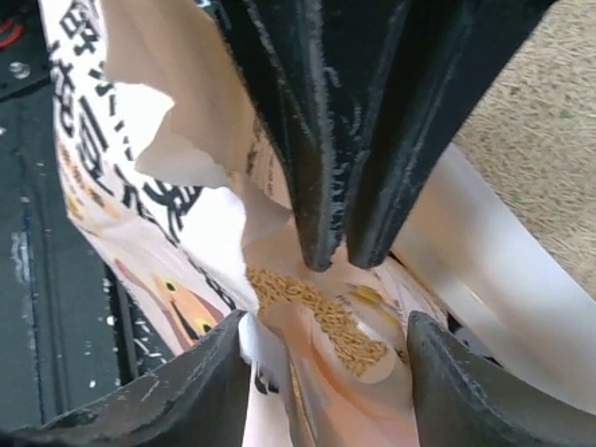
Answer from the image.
What's the range from the camera to the spot at pixel x=136, y=332? 14.9 inches
What's the range from the camera to the spot at pixel x=302, y=97? 4.6 inches
What's the range from the camera to the spot at pixel x=412, y=220? 8.7 inches
What's the range from the camera to the spot at pixel x=235, y=148? 5.5 inches
What's the range from the camera to the spot at pixel x=569, y=338? 7.3 inches
What's the range from the camera to the spot at pixel x=243, y=418? 5.1 inches
